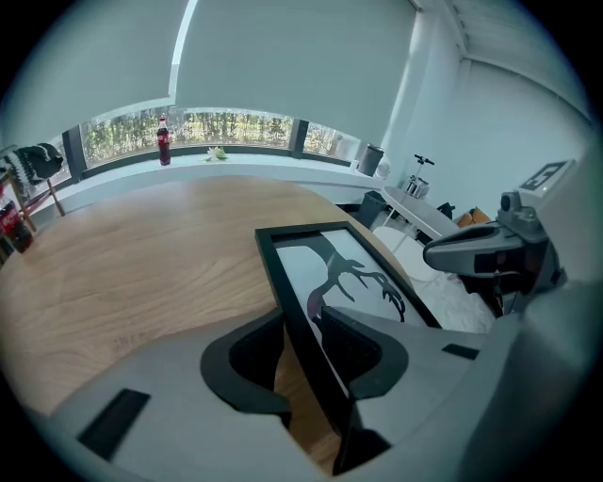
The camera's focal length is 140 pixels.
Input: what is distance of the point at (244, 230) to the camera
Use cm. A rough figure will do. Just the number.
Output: 16
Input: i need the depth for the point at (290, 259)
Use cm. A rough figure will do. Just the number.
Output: 14
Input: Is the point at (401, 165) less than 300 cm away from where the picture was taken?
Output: yes
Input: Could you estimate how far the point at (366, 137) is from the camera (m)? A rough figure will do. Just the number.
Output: 1.21
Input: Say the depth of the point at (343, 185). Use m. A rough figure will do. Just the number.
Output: 1.21
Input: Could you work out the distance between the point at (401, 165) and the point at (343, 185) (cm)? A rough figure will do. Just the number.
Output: 99
